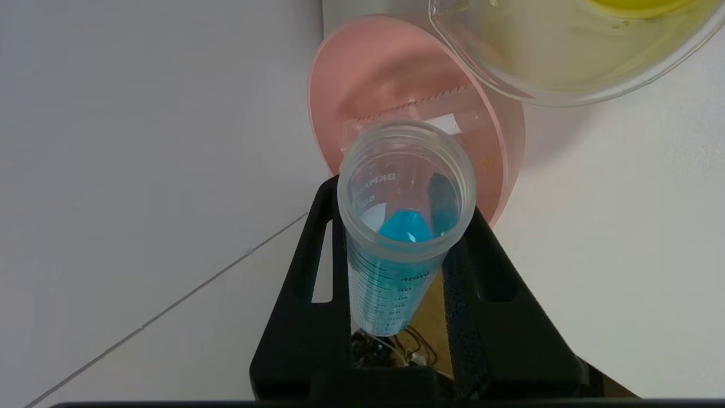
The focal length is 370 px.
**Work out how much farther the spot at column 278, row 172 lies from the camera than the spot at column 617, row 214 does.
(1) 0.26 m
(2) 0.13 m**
(2)

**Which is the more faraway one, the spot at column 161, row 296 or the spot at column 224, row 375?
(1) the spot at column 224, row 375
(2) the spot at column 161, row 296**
(1)

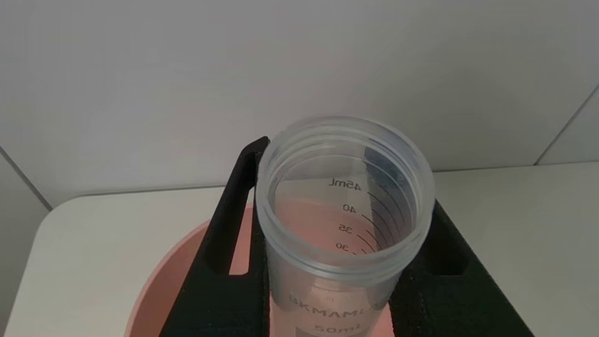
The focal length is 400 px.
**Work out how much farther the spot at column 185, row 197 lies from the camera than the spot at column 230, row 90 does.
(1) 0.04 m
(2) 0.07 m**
(2)

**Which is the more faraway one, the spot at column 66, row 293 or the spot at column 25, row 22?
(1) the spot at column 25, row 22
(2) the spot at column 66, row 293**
(2)

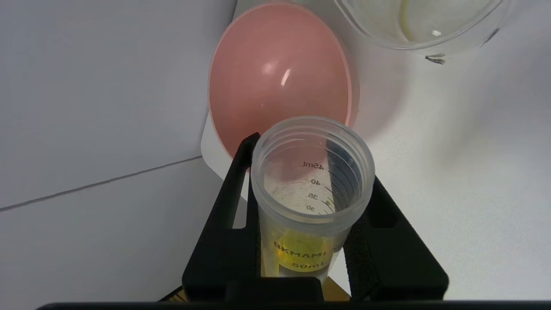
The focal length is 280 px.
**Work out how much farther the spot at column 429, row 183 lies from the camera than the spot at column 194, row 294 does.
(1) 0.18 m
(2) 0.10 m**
(1)

